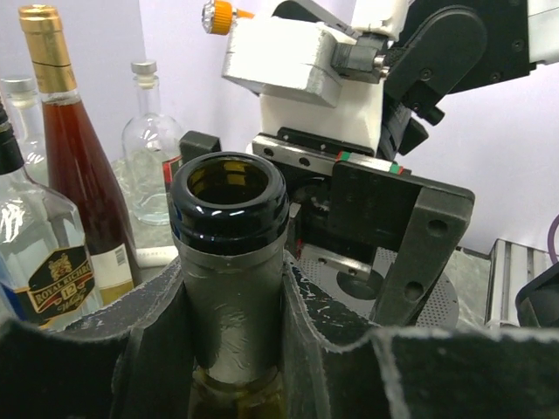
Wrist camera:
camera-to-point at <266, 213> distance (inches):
3.5
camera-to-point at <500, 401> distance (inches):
1.2
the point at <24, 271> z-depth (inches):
10.5
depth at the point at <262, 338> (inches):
4.5
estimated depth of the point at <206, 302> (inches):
4.0
